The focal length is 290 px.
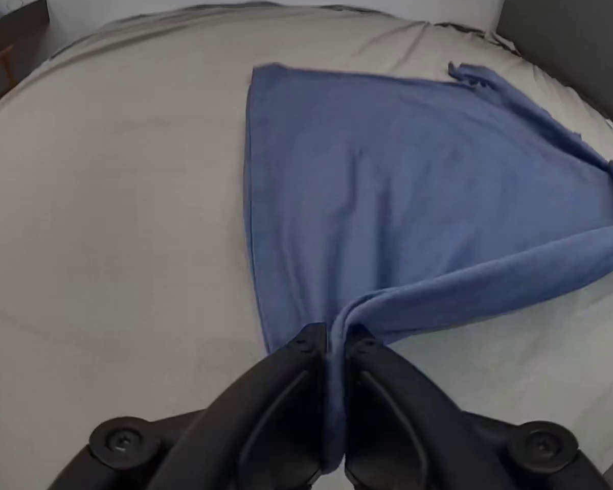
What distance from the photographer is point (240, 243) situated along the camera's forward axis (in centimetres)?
23.6

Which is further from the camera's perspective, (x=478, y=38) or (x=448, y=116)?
(x=478, y=38)

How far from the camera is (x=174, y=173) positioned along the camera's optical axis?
28.3 centimetres

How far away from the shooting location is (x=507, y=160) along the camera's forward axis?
307mm

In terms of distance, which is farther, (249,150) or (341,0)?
(341,0)

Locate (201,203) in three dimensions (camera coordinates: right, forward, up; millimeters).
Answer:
(-99, 260, 37)

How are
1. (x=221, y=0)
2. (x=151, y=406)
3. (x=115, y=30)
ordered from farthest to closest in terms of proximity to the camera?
(x=221, y=0) → (x=115, y=30) → (x=151, y=406)

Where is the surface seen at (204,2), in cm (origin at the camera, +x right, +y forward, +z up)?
(-46.1, 87.6, 98.0)

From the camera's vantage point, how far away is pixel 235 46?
21.27 inches

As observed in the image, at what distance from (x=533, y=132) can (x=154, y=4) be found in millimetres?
1420

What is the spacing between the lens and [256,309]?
0.204 metres

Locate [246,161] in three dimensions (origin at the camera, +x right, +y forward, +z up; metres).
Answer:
(-0.065, 0.295, 0.087)

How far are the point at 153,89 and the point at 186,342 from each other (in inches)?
16.99

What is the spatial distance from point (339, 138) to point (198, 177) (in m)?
0.157

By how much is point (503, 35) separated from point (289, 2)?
109.4 centimetres

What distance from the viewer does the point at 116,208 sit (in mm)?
251

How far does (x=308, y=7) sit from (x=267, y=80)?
887 millimetres

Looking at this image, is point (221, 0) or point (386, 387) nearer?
point (386, 387)

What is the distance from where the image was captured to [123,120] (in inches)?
13.61

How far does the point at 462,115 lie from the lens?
1.243 ft

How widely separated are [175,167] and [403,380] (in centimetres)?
29.8

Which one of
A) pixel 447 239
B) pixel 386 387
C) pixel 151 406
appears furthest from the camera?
pixel 447 239

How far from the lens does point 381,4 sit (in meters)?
0.955
